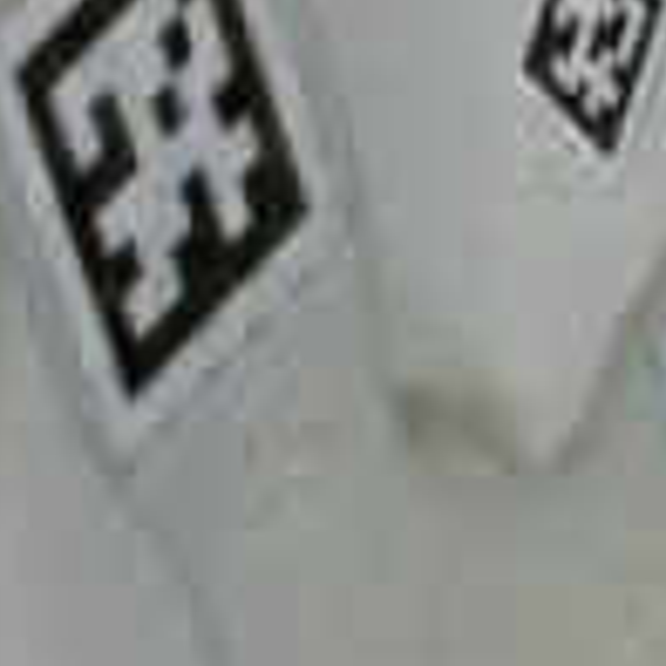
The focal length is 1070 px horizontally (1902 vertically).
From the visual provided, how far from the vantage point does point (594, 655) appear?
9.9 centimetres

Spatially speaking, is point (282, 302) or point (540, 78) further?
point (540, 78)

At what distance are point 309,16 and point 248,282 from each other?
0.01 metres

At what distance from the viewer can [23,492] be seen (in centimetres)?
21.8

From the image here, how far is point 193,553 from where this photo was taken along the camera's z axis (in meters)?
0.10

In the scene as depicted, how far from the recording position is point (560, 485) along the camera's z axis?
100 mm

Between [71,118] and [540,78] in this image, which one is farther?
[540,78]

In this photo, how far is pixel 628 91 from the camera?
204 millimetres

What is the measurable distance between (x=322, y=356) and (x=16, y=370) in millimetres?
133

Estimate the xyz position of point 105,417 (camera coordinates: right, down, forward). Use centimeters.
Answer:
(-2.1, 0.4, 10.1)

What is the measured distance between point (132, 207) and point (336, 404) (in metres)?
0.02

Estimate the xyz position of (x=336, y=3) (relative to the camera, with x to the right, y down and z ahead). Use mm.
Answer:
(1, -36, 209)

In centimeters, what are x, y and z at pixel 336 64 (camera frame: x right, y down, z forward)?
(0.1, -2.9, 20.9)

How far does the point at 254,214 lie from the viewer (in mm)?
99

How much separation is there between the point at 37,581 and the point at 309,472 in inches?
5.26

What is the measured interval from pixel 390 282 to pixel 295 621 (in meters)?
0.11

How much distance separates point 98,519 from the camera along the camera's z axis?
0.714 ft

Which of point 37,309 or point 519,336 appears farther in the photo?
point 519,336

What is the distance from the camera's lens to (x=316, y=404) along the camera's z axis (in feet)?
0.33

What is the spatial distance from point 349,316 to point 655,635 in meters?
0.03

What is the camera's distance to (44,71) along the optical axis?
0.10 m
